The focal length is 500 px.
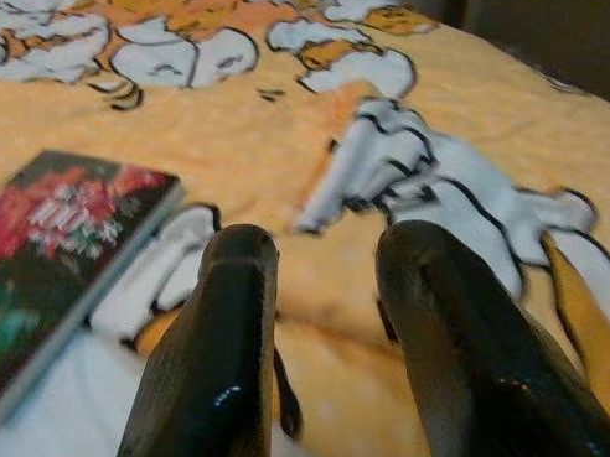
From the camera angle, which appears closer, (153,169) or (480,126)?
(153,169)

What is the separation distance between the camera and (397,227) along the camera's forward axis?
0.332ft

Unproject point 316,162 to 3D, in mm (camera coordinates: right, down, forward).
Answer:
(10, -53, 405)

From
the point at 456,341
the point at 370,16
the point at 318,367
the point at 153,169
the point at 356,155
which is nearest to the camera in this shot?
the point at 456,341

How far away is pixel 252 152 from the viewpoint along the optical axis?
0.422 metres

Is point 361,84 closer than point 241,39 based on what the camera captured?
Yes

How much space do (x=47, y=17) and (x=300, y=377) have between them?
758 mm

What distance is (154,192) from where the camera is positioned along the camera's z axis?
36.7 cm

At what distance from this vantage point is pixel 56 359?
29.4 centimetres

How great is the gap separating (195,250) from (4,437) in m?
0.147

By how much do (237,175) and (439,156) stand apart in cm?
15.5

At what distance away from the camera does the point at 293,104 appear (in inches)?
19.01

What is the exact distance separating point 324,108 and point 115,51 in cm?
34.0

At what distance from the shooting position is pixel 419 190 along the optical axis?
0.330 m

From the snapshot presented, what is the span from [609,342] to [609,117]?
294 mm

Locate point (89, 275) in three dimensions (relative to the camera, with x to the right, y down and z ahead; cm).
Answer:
(-13.6, 3.0, 31.4)

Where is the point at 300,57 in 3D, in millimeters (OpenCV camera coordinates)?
(-5, -210, 608)

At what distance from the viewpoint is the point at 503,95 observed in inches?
20.46

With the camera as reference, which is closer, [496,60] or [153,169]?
[153,169]

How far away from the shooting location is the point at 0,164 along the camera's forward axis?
0.406 metres

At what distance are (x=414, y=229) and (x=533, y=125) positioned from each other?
44.3cm

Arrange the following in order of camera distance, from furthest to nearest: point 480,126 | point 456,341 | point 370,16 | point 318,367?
point 370,16, point 480,126, point 318,367, point 456,341

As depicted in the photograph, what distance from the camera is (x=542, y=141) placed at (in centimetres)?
45.8
